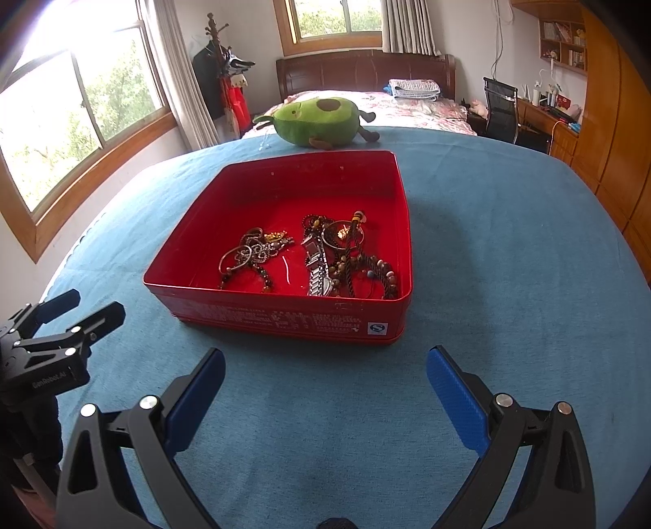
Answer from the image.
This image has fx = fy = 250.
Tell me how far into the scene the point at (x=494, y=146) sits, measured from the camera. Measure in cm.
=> 44.1 centimetres
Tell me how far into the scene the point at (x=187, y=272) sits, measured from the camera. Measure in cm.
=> 27.8 centimetres
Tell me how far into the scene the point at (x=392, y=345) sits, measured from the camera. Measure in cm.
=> 20.7 centimetres
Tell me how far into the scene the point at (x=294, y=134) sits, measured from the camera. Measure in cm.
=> 46.1 centimetres
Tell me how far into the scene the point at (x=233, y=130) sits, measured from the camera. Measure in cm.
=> 196.0 centimetres
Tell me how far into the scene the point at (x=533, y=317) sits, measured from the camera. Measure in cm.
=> 19.2 centimetres
